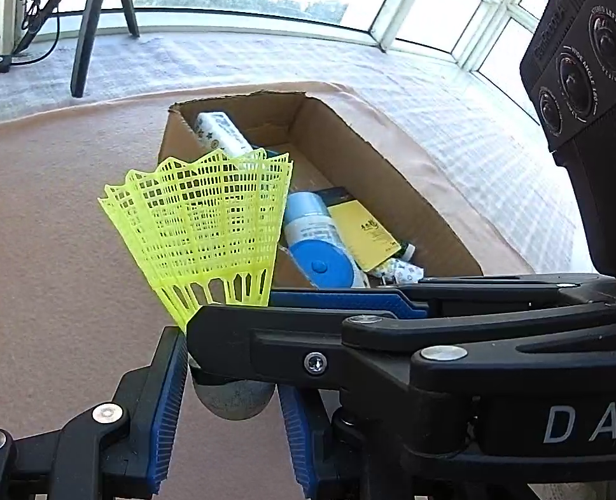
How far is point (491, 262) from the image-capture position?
1.554 ft

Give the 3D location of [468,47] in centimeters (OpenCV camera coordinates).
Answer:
(70.7, -81.5, 138.1)

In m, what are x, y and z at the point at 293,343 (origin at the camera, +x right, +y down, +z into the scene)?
(-0.003, 0.019, 0.080)

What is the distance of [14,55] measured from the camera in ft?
1.081

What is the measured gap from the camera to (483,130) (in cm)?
88.4

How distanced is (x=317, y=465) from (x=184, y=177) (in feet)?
0.243

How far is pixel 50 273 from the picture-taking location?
0.212 metres

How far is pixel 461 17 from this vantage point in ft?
4.066

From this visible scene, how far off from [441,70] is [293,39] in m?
0.683

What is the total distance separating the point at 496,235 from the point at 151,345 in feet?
1.602

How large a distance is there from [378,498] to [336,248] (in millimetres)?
225

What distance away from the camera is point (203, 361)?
93 millimetres

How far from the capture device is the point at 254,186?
0.105 meters

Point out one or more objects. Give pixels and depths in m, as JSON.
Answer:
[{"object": "blue round case", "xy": [321, 264], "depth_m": 0.261}, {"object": "yellow card", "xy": [369, 226], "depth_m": 0.350}, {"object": "cardboard box", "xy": [394, 172], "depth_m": 0.355}]

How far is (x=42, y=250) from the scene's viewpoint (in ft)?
0.718

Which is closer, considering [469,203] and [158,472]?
[158,472]

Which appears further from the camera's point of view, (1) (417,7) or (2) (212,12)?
(1) (417,7)

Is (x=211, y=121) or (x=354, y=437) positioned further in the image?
(x=211, y=121)
